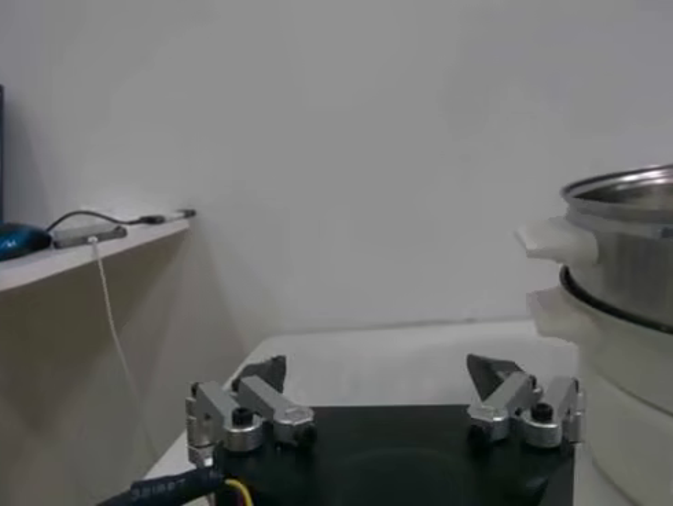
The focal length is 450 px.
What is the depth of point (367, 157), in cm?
66.7
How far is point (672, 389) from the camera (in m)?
0.270
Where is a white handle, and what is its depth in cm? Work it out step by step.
Position in the image: (552, 239)
Opposite edges: (519, 241), (596, 241)
Apparent size = 596 - 519 = 77 px
True size: about 5.3 cm
Depth = focal length * true size / apparent size = 450 * 5.3 / 77 = 31.0 cm
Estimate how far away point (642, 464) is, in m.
0.297
